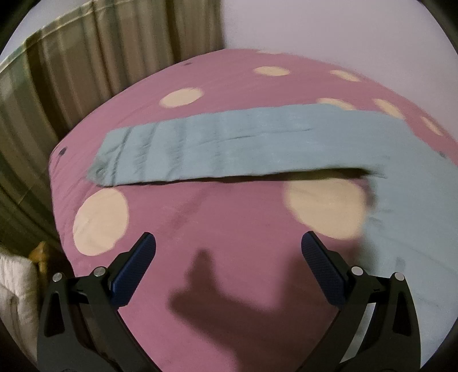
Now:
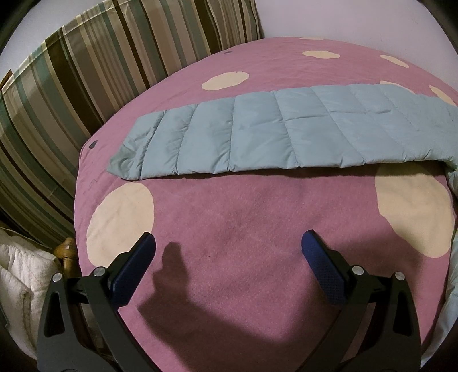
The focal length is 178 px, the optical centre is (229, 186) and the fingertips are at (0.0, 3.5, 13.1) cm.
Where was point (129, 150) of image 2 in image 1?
[103, 161]
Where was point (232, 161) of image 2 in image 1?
[182, 172]
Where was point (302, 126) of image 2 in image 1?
[236, 145]
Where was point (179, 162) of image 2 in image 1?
[144, 172]
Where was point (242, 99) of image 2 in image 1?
[192, 121]
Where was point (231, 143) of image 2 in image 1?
[182, 158]
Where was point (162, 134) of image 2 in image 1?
[130, 149]
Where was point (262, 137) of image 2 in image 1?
[205, 154]
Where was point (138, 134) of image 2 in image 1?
[109, 148]
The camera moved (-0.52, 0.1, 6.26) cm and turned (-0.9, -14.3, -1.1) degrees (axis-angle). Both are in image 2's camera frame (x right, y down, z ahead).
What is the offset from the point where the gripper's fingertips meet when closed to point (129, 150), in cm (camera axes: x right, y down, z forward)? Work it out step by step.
Match in image 1: (103, 161)
Lens distortion: too large to triangulate
Estimated depth ≈ 19.8 cm
Right of the camera ≈ -12.9 cm
Down from the camera ≈ -4.7 cm
Offset = (right, down, depth) - fingertips = (-12.9, -4.7, 19.8) - (0.0, 3.5, 13.1) = (-12.9, -8.2, 6.7) cm
Between the fingers? no
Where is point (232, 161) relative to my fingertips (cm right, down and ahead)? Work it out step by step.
Match in image 1: (182, 172)
Lens distortion: small
With the camera's turn undone = (182, 172) rotated by (0.9, 14.3, 1.1) degrees = (228, 169)
Parallax in y = 169 - 161 = 8 px, too small to triangulate
Estimated depth ≈ 14.2 cm
Right of the camera = (x - centre x) * depth / focal length = (232 - 229) * 14.2 / 178 = 0.2 cm
Down from the camera = (y - centre y) * depth / focal length = (161 - 186) * 14.2 / 178 = -2.0 cm
Offset = (right, down, depth) - fingertips = (0.2, -2.0, 14.2) - (0.0, 3.5, 13.1) = (0.2, -5.5, 1.1) cm
Between the fingers? no
